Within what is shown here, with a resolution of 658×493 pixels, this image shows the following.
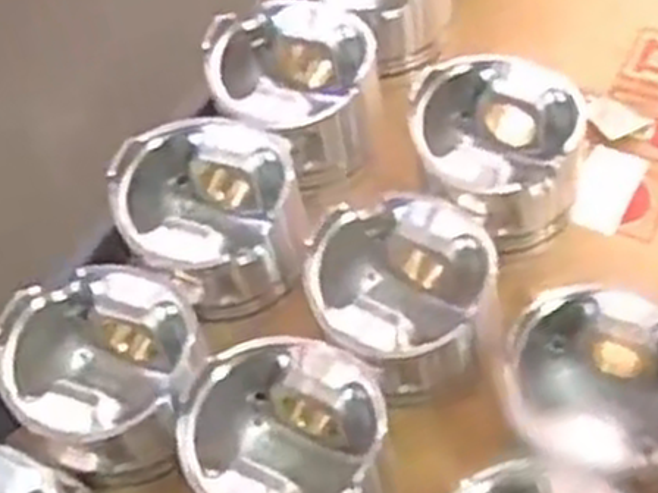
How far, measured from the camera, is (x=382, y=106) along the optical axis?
799mm

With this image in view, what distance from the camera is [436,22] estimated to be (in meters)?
0.83

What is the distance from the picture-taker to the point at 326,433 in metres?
0.66

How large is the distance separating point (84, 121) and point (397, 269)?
0.93m

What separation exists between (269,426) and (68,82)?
1.02 metres

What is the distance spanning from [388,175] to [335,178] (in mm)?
39

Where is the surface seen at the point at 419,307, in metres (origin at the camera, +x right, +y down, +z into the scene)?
(0.058, 0.039, 0.706)

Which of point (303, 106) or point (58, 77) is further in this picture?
point (58, 77)

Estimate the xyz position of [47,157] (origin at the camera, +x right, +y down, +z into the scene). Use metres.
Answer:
(-0.370, -0.118, 1.529)

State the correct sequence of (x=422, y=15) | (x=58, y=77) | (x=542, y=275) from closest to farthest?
(x=542, y=275)
(x=422, y=15)
(x=58, y=77)

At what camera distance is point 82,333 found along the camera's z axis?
707mm

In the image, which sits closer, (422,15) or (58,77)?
(422,15)

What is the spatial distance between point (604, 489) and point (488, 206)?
0.688 feet

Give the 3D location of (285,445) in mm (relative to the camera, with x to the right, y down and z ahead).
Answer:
(-25, 118, 665)

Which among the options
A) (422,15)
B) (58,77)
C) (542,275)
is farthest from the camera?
(58,77)

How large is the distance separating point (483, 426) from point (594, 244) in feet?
0.48

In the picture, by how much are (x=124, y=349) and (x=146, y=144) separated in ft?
0.42

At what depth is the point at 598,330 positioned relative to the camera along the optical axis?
0.64 meters

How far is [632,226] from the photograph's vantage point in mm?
755

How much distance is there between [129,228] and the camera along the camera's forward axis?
27.40 inches

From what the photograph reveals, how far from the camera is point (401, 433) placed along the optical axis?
29.39 inches

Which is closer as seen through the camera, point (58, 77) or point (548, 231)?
point (548, 231)

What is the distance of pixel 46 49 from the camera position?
5.242 ft
